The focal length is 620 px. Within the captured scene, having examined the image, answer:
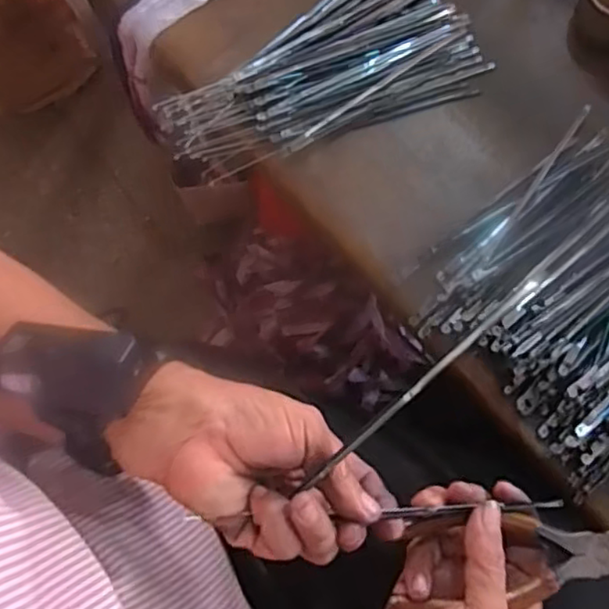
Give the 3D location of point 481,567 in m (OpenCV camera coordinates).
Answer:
(0.092, 0.131, 0.333)

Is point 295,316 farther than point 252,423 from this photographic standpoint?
Yes

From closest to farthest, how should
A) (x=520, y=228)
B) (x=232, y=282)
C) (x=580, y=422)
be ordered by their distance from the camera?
1. (x=580, y=422)
2. (x=520, y=228)
3. (x=232, y=282)

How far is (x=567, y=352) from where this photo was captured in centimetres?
41.5

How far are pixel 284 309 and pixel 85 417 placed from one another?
2.191 feet

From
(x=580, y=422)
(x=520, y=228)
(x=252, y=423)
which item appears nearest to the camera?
(x=252, y=423)

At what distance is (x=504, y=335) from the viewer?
1.352 feet

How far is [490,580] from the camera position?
1.080 feet

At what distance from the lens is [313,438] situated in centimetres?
33.0

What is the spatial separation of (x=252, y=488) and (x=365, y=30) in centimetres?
37.2

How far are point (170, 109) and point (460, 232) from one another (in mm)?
251

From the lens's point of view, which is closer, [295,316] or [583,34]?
[583,34]

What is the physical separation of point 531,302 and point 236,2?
14.56 inches

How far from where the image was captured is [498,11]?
52.0 cm

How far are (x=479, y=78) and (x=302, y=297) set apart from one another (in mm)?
517

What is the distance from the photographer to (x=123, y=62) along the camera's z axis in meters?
0.583

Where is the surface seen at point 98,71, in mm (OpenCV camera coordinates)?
(-419, -478, 1269)

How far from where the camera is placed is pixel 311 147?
0.488 m

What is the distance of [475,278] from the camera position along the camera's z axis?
1.419ft

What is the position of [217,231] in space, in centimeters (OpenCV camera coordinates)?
(-15.6, -13.8, 115.7)

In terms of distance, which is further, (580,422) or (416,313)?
(416,313)

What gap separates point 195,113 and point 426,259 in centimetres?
21.8

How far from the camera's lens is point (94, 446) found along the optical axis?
0.328 m
